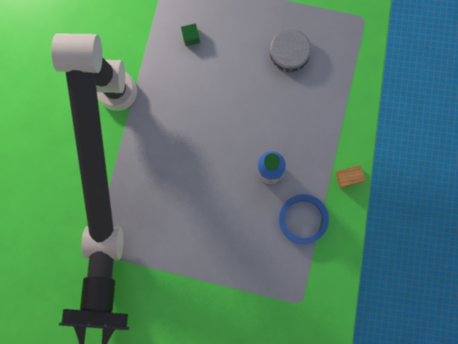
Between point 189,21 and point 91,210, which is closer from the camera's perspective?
point 91,210

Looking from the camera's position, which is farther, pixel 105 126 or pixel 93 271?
pixel 105 126

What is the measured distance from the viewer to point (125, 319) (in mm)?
1294

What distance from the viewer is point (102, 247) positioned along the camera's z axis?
4.220 ft

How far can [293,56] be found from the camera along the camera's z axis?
137.2 centimetres

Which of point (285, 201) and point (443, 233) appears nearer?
point (285, 201)

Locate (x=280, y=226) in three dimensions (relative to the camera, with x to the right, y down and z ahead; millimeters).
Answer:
(104, 109, 1336)

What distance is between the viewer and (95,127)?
116.4 cm

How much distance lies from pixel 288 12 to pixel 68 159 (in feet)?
1.845

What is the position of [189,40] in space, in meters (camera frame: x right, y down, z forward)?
(-0.082, -0.276, 1.394)

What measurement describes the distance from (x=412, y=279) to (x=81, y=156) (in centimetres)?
120.3

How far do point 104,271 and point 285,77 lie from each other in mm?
545

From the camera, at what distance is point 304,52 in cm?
137.2

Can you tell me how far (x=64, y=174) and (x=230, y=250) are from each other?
38.3 cm

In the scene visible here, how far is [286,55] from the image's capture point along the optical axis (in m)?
1.373

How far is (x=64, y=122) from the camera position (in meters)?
1.415

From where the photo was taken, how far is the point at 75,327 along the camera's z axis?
4.096ft
